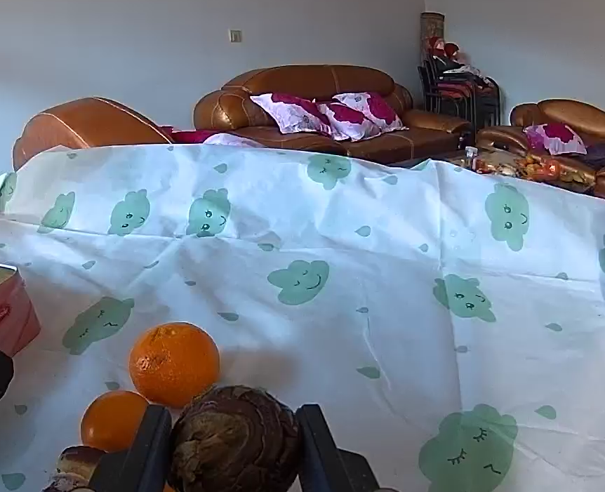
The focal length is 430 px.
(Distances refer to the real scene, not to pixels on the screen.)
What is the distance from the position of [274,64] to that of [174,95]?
0.857 m

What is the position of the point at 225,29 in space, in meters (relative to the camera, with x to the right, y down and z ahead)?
(-0.471, -1.535, 2.721)

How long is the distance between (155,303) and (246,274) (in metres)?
0.077

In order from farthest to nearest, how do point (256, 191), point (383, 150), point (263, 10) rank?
point (263, 10) → point (383, 150) → point (256, 191)

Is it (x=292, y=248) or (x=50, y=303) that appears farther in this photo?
(x=292, y=248)

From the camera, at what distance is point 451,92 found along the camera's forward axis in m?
3.735

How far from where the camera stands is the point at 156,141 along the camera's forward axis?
4.279 feet

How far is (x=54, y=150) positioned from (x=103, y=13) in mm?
2240

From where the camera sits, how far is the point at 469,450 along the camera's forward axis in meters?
0.177

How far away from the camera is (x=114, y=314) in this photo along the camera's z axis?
0.883 ft

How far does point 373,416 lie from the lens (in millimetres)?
200

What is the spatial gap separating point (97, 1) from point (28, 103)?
0.752m

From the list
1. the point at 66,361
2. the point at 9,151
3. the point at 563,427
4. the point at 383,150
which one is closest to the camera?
the point at 563,427

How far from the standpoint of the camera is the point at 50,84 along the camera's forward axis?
80.69 inches

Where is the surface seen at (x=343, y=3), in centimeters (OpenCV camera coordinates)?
(43.7, -213.6, 335.8)

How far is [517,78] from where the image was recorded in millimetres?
3662

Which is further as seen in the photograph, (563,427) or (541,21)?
(541,21)

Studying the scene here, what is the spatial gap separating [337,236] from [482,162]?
186.4cm

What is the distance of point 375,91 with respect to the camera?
3.393 m

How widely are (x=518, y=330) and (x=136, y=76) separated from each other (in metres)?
2.681

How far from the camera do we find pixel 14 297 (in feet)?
0.759

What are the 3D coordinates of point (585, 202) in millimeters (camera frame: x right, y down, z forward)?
(287, -53, 366)

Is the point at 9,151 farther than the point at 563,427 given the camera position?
Yes
